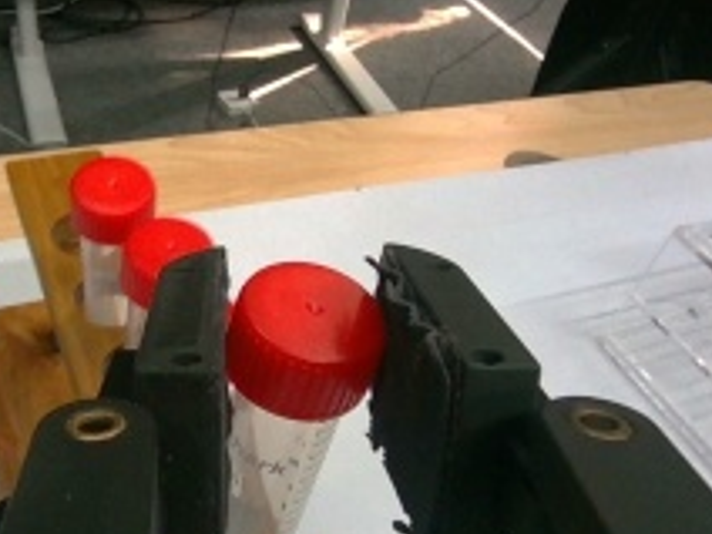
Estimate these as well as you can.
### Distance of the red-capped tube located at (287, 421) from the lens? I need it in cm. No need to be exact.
9 centimeters

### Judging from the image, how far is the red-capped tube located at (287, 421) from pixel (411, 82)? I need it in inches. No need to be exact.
72 inches

